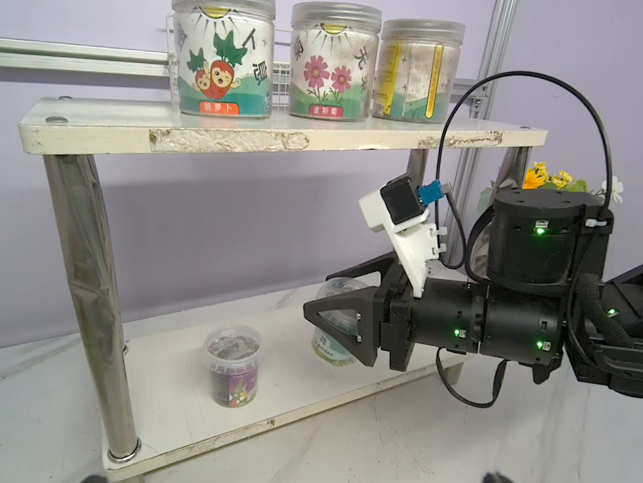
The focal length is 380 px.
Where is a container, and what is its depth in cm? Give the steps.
Location: (225, 13)
Endpoints: (172, 46), (273, 50)
Apparent span = √((273 - 172)² + (50 - 46)²) = 101 px
Actual span ≈ 8.0 cm
Distance from the camera = focal length × actual span / apparent span = 380 × 8.0 / 101 = 30.1 cm
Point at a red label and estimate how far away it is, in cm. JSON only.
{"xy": [210, 107], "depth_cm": 30.3}
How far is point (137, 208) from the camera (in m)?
0.630
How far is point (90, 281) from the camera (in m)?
0.275
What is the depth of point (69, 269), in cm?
27.1
